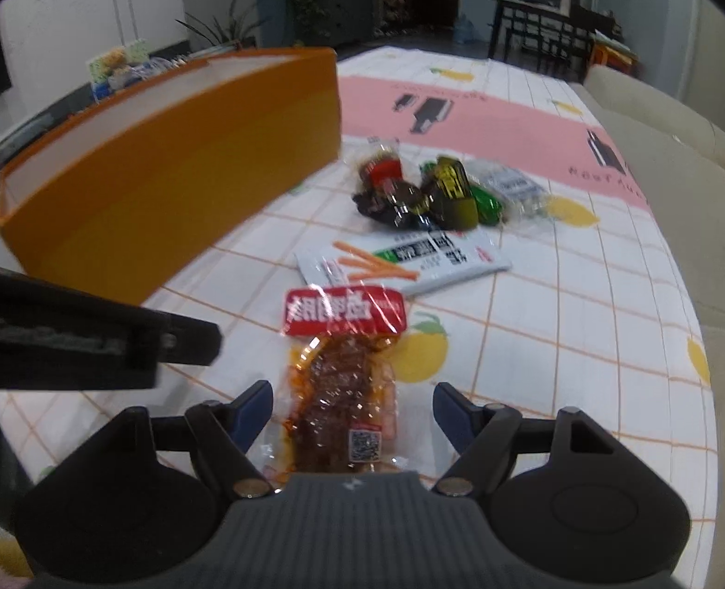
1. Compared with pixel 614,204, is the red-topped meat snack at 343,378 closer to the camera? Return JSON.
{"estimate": true}
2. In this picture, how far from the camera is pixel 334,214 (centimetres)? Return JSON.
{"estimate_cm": 27.5}
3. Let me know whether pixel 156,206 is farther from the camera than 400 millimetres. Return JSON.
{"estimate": false}
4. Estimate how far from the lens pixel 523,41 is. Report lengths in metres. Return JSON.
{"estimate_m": 3.155}
